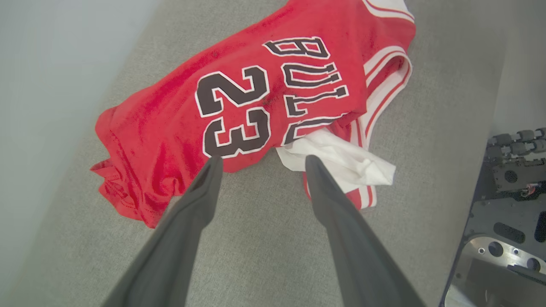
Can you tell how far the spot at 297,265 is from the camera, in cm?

21.1 centimetres.

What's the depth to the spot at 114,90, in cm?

32.7 centimetres.

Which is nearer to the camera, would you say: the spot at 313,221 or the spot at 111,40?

The spot at 313,221.

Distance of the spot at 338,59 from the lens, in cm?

21.2 centimetres.

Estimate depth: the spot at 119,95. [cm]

31.8 centimetres.

